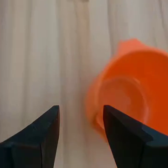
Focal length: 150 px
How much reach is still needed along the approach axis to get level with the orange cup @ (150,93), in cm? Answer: around 4.3 cm
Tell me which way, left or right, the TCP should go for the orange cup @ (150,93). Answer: right
